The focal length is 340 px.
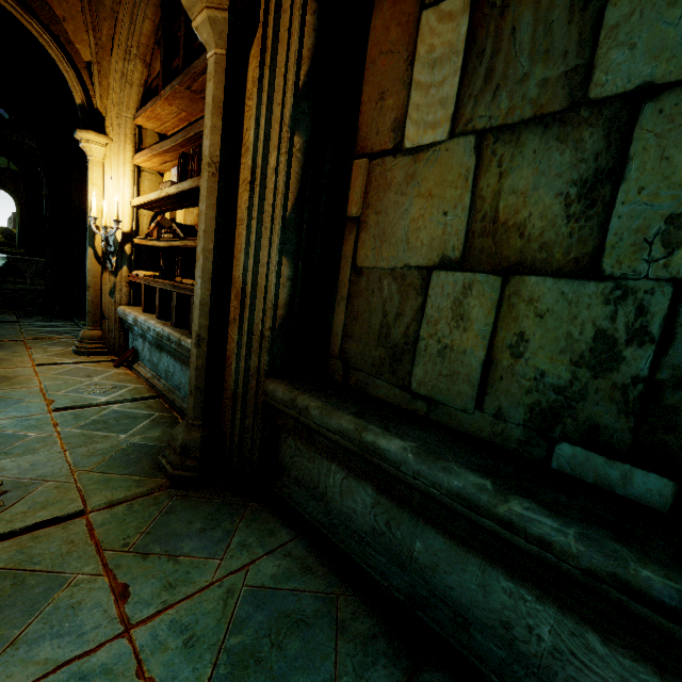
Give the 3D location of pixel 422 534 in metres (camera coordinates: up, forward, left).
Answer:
(-0.99, 1.74, -0.42)

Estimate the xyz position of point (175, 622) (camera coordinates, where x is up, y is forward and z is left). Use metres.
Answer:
(-1.26, 1.52, 0.74)

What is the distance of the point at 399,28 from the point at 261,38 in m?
0.87

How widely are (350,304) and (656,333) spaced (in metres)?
1.67

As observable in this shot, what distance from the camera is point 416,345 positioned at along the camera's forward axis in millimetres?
2121

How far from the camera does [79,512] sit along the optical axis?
2.06 m

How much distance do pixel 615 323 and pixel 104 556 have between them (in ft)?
8.95

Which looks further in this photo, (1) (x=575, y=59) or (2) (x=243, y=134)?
(2) (x=243, y=134)

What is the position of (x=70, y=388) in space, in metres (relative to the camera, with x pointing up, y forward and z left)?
(-0.54, 3.88, 3.08)

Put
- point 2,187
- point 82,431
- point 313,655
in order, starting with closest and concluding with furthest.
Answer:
point 313,655 < point 82,431 < point 2,187

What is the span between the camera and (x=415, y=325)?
2123 mm

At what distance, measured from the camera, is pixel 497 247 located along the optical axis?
177 centimetres

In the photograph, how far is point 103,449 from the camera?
109 inches

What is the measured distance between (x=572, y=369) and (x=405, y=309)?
3.12 feet

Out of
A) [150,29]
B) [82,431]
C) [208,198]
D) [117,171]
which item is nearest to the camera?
[208,198]

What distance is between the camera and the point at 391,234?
7.32ft

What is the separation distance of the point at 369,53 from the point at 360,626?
11.1 feet

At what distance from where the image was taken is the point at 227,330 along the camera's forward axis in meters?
2.55

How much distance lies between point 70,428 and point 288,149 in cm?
304

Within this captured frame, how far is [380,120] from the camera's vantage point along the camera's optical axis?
2.27 metres

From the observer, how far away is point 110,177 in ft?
16.3

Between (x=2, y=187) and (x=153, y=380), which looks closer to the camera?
(x=153, y=380)

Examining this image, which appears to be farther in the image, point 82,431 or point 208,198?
point 82,431
